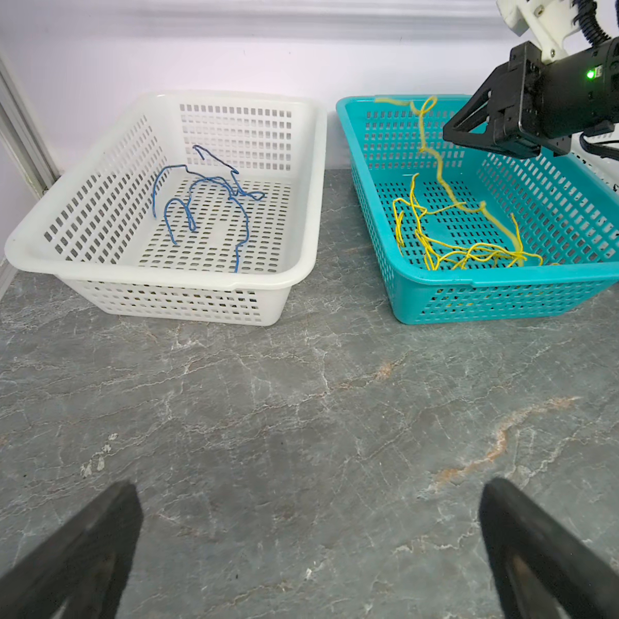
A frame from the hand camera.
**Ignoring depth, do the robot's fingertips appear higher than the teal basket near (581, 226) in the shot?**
No

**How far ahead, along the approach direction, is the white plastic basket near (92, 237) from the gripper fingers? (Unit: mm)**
307 millimetres

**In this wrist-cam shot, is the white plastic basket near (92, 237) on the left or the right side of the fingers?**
Left

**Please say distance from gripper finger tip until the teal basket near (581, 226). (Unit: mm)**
443 millimetres

